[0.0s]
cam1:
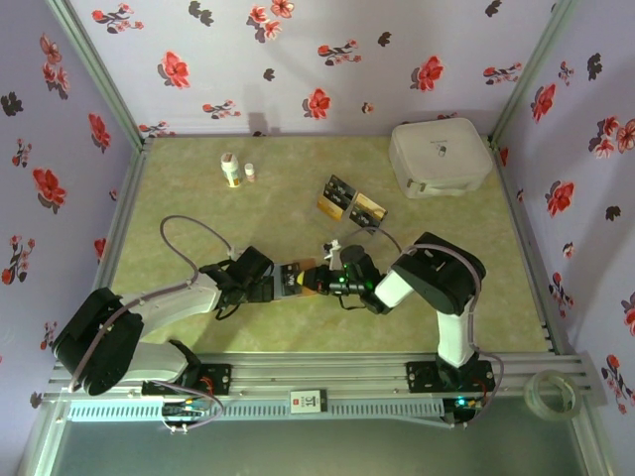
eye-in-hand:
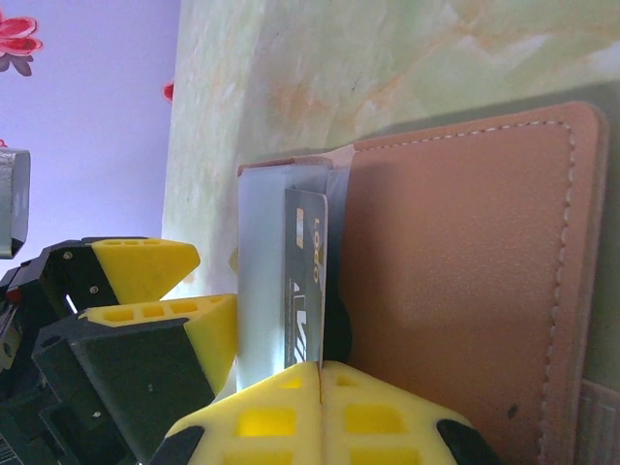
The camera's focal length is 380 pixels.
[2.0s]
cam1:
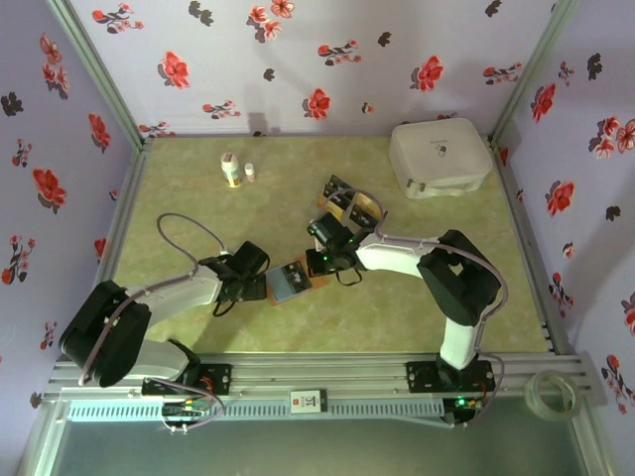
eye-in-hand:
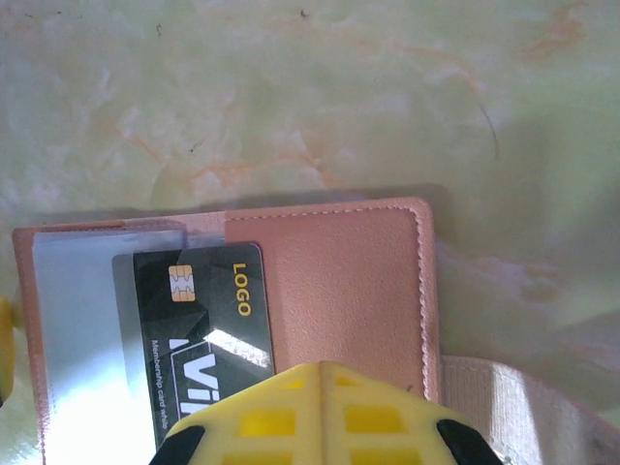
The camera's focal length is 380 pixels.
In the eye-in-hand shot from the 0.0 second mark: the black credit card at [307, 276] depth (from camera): 11.1 centimetres
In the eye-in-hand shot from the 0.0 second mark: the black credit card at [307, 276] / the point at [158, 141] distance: 55.4 centimetres
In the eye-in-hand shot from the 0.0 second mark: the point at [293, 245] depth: 11.9 centimetres
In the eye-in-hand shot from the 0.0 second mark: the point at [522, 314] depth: 6.5 centimetres
